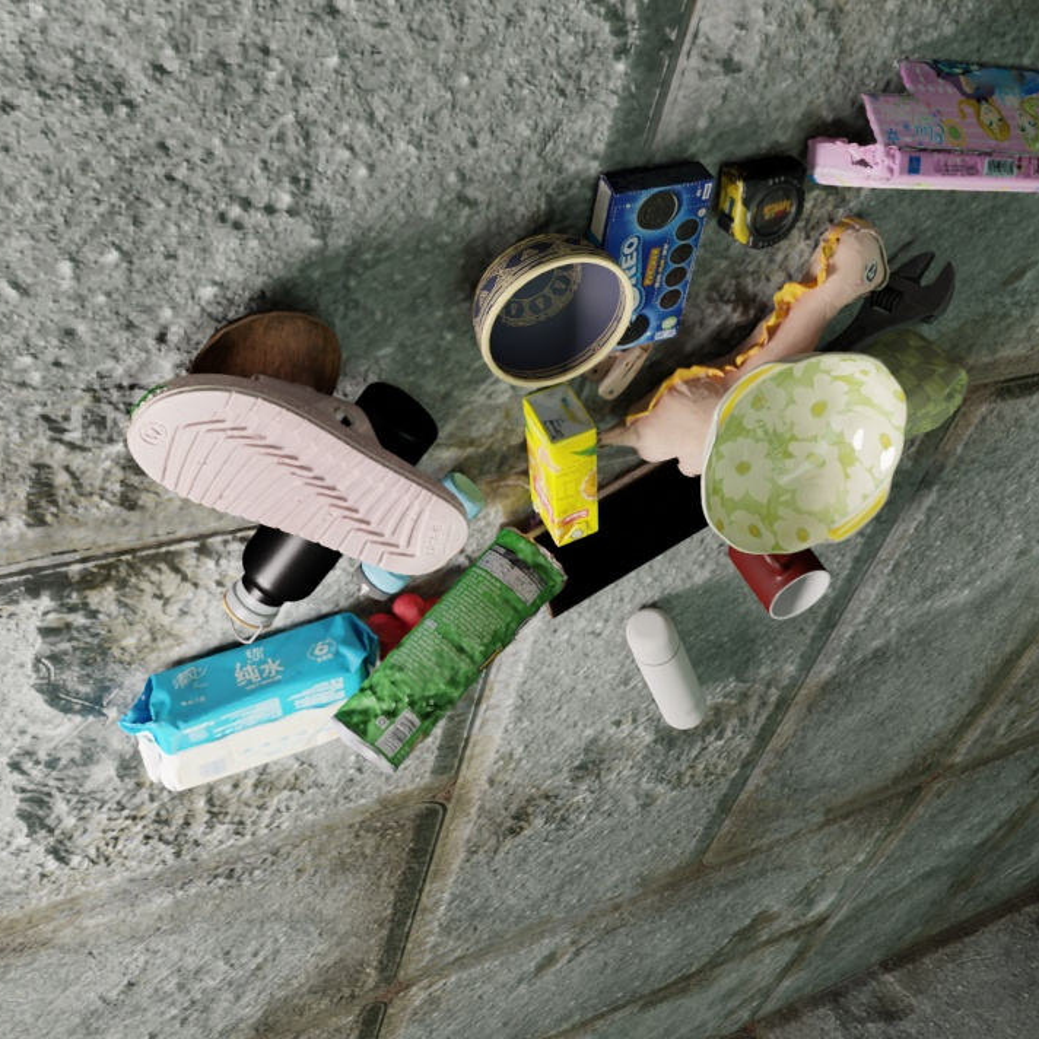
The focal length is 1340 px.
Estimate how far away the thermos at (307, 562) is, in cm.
98.3
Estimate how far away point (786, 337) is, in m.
1.058
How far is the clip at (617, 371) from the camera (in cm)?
104.6
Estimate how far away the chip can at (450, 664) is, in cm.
111.5
